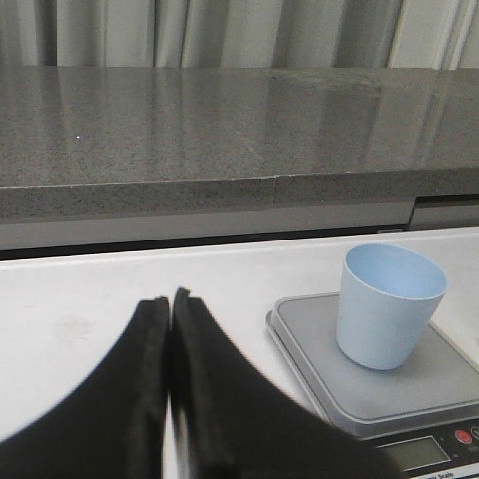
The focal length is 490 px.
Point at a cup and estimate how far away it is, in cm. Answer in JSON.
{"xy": [393, 299], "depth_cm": 35.6}
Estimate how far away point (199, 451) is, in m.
0.069
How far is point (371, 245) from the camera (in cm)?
40.3
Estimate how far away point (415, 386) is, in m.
0.387
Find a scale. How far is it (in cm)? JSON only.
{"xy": [422, 409], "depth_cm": 36.8}
